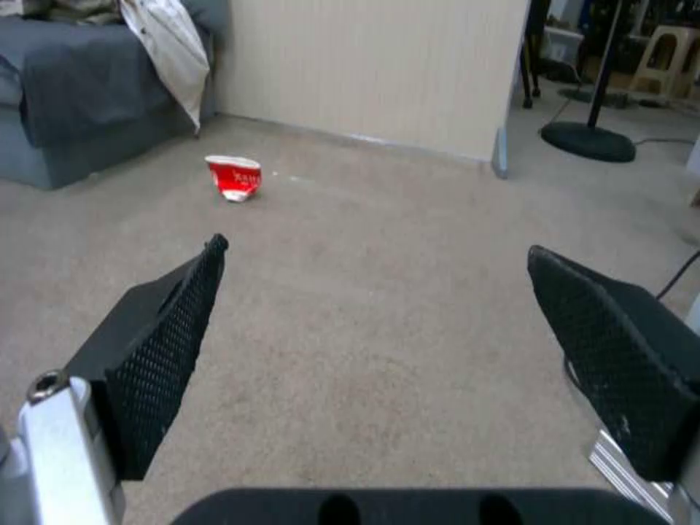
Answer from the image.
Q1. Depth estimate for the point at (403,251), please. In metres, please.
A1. 0.822

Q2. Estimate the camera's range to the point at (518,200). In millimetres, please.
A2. 1113

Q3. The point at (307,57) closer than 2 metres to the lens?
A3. Yes.

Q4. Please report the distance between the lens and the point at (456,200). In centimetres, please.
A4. 106.1

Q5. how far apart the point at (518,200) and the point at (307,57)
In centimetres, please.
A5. 87.7

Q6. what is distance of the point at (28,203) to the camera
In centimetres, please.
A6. 88.1

